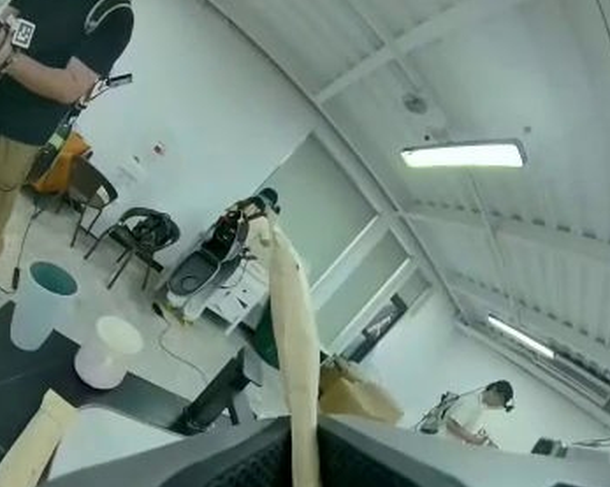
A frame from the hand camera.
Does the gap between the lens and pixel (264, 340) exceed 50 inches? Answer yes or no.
Yes.
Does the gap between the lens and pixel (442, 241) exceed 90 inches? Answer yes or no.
Yes.
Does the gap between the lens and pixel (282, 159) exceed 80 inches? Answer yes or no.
Yes.
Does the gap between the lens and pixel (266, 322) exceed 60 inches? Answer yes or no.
Yes.
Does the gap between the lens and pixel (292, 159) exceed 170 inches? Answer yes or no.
No.
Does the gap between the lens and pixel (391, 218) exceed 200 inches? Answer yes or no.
No.
